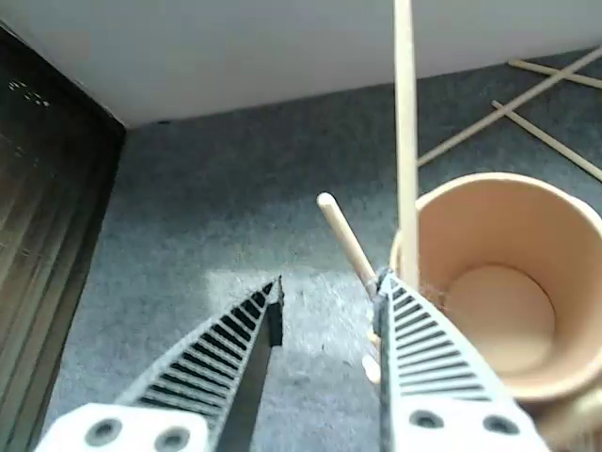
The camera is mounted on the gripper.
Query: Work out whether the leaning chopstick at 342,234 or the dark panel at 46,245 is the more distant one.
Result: The dark panel
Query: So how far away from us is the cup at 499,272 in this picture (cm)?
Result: Approx. 22.9 cm
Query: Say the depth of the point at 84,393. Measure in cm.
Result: Approx. 41.5 cm
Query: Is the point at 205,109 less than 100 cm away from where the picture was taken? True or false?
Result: True
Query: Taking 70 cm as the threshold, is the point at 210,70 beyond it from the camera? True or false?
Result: False
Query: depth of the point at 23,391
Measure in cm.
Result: Approx. 43.4 cm
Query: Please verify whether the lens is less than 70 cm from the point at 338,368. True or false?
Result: True
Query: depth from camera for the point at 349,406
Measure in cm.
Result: Approx. 32.2 cm
